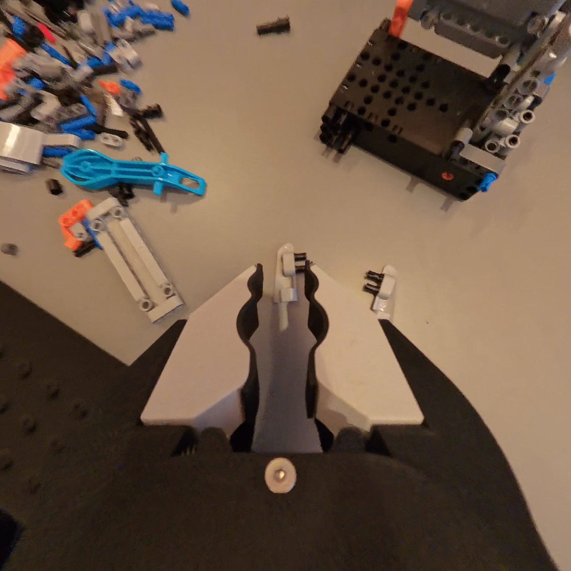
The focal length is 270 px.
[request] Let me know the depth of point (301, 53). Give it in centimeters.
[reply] Somewhere near 19.5 centimeters.
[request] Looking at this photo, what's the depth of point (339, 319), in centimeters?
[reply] It's roughly 9.4 centimeters from the lens.
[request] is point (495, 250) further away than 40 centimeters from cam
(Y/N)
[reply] N
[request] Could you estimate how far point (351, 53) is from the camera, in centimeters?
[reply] It's roughly 19.3 centimeters from the lens.
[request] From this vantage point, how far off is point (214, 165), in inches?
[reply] 7.4 inches.
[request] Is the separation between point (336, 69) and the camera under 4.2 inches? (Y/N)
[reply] N
